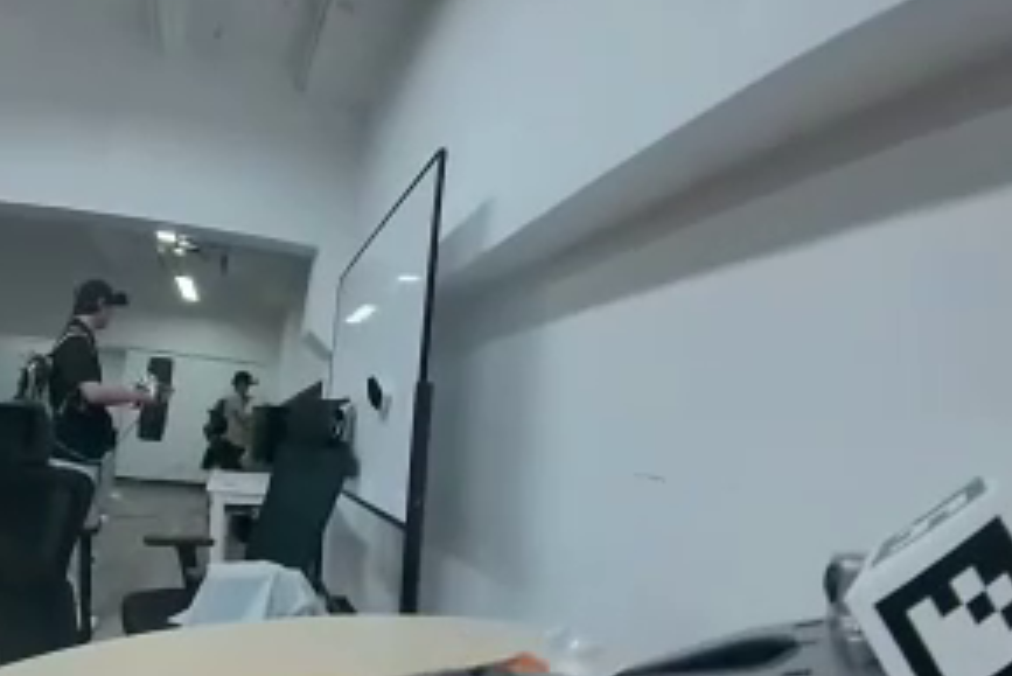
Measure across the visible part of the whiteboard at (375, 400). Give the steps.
Actual span ≈ 91.0 cm
Edge pixels: (368, 507), (390, 210)
Span in pixels = √((390 - 368)² + (507 - 210)²) = 298 px
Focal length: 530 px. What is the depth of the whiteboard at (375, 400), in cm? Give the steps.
Distance from the camera = focal length × actual span / span in pixels = 530 × 91.0 / 298 = 161.8 cm
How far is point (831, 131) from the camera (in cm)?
60.8
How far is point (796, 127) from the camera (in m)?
0.624
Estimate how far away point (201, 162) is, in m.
2.724
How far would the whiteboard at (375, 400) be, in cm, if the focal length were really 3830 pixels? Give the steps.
Distance from the camera = focal length × actual span / span in pixels = 3830 × 91.0 / 298 = 1169.6 cm
